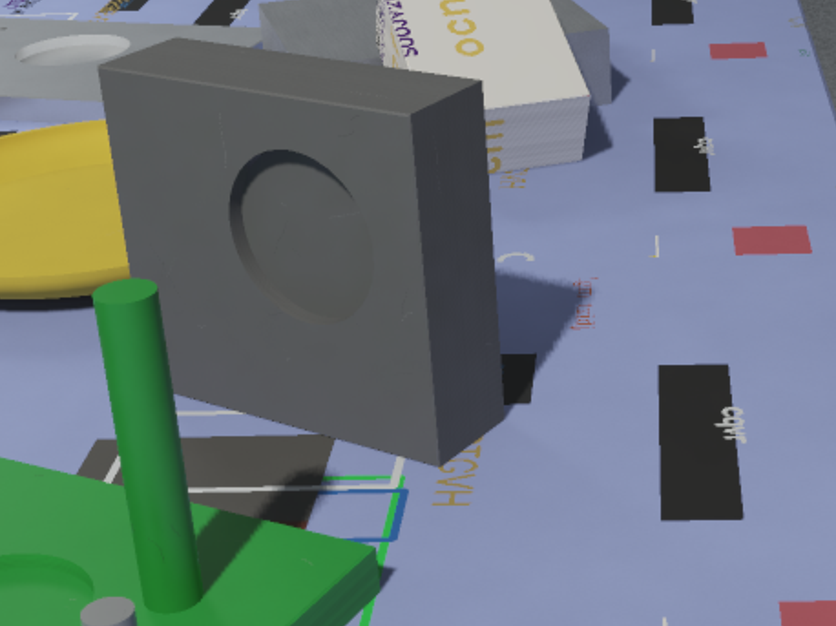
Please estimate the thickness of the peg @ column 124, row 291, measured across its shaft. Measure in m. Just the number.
0.012

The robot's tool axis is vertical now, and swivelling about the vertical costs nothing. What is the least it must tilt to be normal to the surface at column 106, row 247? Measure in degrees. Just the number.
0

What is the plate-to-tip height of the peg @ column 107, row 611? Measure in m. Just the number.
0.018

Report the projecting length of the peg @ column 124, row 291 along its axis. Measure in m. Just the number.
0.068

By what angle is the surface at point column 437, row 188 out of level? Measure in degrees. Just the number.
90

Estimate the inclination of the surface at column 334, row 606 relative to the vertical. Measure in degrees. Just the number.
0

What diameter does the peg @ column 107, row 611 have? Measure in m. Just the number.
0.010

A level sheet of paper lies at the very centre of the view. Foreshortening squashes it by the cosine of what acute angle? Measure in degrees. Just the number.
66

